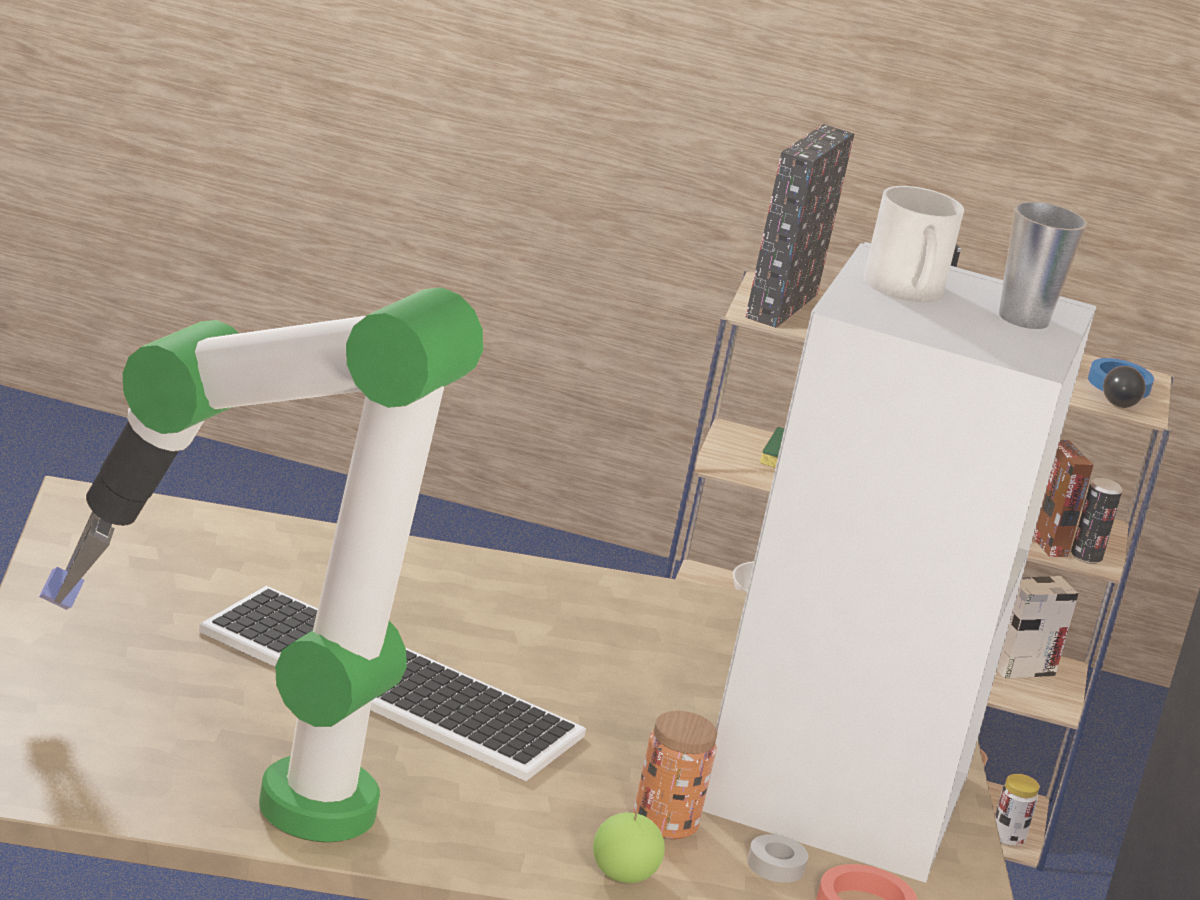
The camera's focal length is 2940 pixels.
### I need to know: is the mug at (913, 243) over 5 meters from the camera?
No.

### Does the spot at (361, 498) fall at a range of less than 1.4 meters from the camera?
No.

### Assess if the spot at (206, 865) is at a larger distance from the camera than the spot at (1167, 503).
No.

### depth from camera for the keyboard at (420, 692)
3.25 meters.

